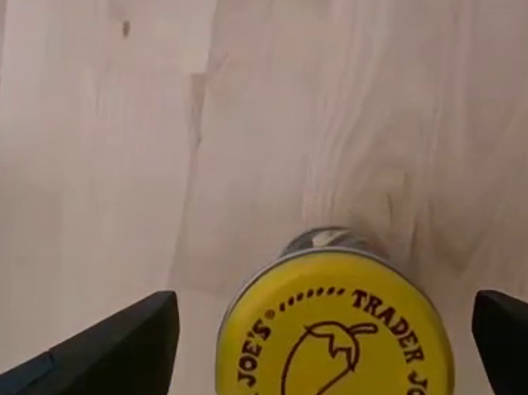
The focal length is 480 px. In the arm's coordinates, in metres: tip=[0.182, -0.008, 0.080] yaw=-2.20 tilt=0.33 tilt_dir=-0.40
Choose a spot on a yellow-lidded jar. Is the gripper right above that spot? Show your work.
Yellow-lidded jar: at (334, 386)
Going straight down, the gripper lands at: (323, 319)
Offset right in the image ≈ 0.002 m
Offset up in the image ≈ -0.010 m
Image right, in the arm's axes = (cos(yaw), sin(yaw)) = (cos(-2.20), sin(-2.20)) = (-0.589, -0.808)
Image up, in the arm's axes = (-sin(yaw), cos(yaw)) = (0.808, -0.589)
Move = offset right × image right + offset up × image up = 0.002 × (-0.589, -0.808) + (-0.010) × (0.808, -0.589) = (-0.009, 0.004) m
Target = tip + move = (0.182, -0.008) + (-0.009, 0.004) = (0.173, -0.004) m
Distance to move = √((-0.009)² + 0.004²) = 0.010 m
Lined up (within 0.02 m)? 0.010 < 0.02, so yes
